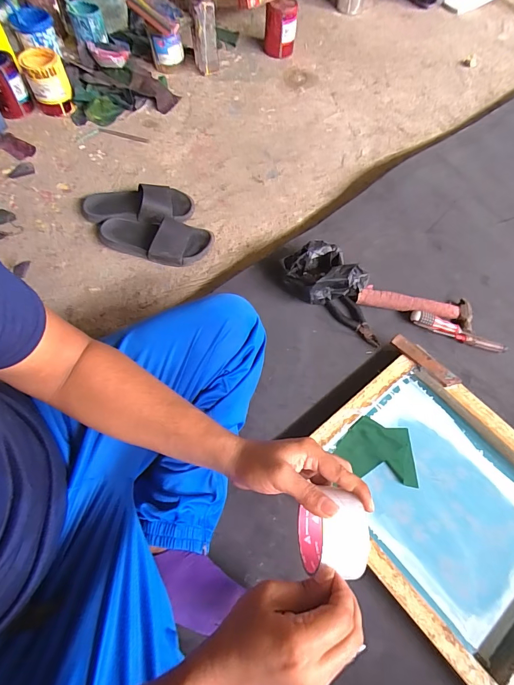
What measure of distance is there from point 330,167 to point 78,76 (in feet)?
2.449

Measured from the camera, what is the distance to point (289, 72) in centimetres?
118.9

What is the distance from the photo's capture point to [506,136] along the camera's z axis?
42.21 inches

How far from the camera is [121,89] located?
1.018 metres

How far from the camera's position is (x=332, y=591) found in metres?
0.311

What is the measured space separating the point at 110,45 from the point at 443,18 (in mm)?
1188

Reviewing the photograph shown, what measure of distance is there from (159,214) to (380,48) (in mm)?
1035

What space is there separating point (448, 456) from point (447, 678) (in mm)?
332

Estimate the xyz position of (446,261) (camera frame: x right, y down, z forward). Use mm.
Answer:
(452, -192, 873)

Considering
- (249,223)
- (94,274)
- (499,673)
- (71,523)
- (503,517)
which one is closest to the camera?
(71,523)

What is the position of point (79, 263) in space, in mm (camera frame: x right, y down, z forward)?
(-414, -183, 852)

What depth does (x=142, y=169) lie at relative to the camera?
0.979m

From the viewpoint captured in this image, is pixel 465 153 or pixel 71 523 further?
pixel 465 153

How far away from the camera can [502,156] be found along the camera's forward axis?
40.60 inches

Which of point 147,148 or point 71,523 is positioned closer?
point 71,523

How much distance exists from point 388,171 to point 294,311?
51.0 cm

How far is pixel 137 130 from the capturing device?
103.6 centimetres

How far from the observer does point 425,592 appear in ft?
1.930

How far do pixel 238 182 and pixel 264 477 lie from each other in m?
0.866

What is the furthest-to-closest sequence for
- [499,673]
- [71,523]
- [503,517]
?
[503,517]
[499,673]
[71,523]

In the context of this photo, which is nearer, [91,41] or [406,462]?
[406,462]

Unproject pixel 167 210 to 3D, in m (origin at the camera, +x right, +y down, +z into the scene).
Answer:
(-0.221, -0.326, 0.902)

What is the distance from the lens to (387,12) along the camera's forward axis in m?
1.320
